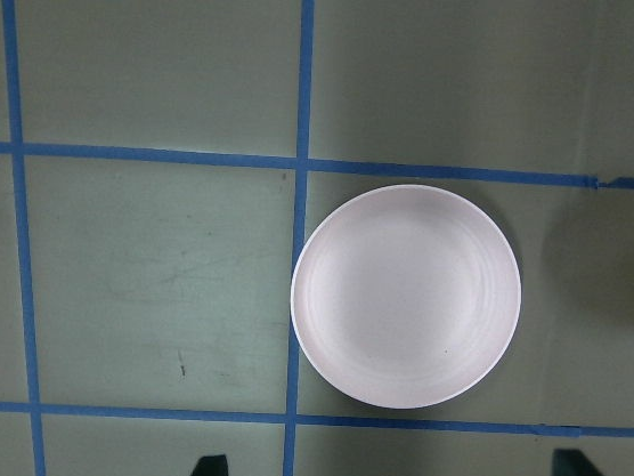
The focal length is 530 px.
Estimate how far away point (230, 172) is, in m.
0.453
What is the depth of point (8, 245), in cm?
46.3
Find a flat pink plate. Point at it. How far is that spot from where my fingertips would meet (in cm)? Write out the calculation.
Where the fingertips would meet: at (386, 465), depth ≈ 16.0 cm
Flat pink plate: at (405, 293), depth ≈ 47.6 cm
Forward = object depth - fingertip depth = 47.6 - 16.0 = 31.6 cm
Right of the fingertips ≈ 4.1 cm
Down from the fingertips ≈ -4.0 cm
Distance = √(forward² + right² + down²) = √(31.6² + 4.1² + (-4.0)²) = 32.1 cm
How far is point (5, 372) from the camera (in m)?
0.488
